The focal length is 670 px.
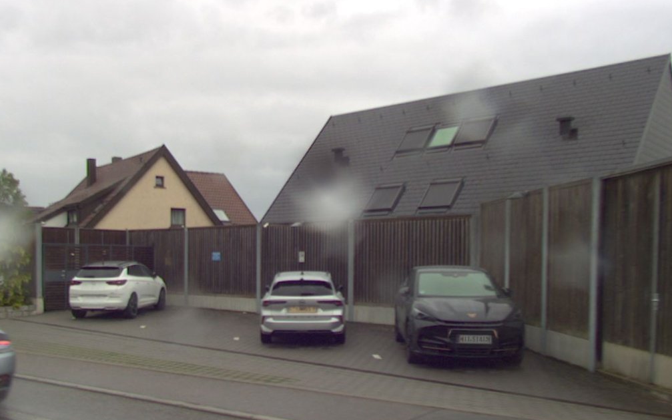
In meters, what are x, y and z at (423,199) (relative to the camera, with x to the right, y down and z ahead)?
(3.39, -0.34, 27.34)

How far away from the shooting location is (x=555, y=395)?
29.7 ft

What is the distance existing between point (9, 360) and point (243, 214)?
3908 cm

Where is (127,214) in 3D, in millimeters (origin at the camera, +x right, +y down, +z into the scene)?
(-11899, 221, 36872)

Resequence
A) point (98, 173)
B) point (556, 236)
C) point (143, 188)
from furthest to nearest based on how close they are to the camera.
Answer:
point (98, 173) > point (143, 188) > point (556, 236)

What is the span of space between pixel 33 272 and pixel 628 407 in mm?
16978

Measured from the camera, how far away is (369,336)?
609 inches

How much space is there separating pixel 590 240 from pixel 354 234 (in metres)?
7.91

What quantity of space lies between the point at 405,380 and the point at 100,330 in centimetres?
947

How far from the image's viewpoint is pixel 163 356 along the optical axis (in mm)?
11877

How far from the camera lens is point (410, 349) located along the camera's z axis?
11.6 m

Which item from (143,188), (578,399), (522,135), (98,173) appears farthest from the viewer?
(98,173)

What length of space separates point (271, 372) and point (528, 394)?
12.1ft

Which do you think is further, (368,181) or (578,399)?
(368,181)

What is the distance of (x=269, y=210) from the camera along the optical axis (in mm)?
32236

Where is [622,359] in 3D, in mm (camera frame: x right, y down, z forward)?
(4112, 2135, 10114)

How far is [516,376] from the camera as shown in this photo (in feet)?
33.8

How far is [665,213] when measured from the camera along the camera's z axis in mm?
9286

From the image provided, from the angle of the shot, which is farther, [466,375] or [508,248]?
[508,248]

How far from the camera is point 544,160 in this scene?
1011 inches

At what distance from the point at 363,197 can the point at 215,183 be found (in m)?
19.8

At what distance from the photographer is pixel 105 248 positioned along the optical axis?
2372 centimetres

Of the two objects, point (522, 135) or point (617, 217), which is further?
point (522, 135)
